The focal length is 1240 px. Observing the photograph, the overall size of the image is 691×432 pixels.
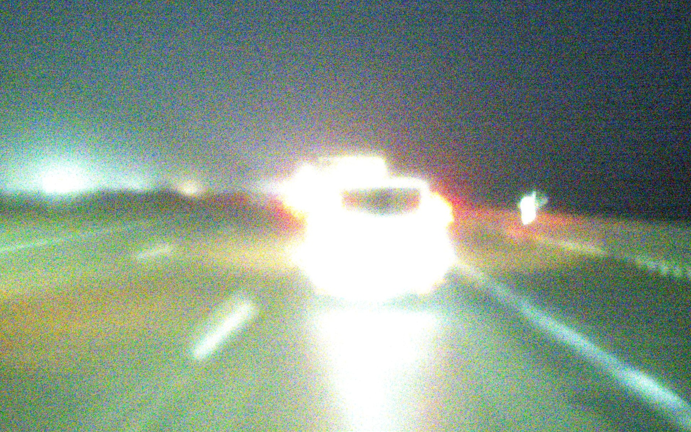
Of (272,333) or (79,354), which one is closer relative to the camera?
(79,354)

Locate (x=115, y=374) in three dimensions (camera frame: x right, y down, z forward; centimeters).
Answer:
(-198, 135, 1069)

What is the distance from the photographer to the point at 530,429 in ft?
27.2

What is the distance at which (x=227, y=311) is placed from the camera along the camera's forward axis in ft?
52.7

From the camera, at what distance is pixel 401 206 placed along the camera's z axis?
15892 millimetres

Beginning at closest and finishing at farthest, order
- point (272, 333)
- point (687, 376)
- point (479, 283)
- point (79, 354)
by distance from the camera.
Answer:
point (687, 376), point (79, 354), point (272, 333), point (479, 283)

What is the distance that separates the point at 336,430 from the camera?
822cm

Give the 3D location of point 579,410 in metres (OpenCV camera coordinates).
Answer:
(1.68, 1.39, 8.90)

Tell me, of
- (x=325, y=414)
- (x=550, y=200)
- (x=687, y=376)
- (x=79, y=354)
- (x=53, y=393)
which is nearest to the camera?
(x=325, y=414)

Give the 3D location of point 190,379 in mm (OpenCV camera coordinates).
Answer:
(-1303, 1365, 10470)

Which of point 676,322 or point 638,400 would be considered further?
point 676,322

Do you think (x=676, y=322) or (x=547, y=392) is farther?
(x=676, y=322)

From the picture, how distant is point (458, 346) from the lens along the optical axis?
43.3 feet

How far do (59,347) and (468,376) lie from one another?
4.12 meters

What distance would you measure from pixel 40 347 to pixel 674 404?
239 inches

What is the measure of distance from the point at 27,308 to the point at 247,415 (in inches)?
354

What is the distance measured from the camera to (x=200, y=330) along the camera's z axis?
1413 centimetres

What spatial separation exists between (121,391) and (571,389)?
141 inches

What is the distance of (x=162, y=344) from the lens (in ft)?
41.2

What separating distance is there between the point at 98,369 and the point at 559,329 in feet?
19.4

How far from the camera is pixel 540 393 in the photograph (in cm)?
961

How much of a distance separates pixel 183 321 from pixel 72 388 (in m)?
5.37

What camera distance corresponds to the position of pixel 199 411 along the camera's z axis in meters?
8.82
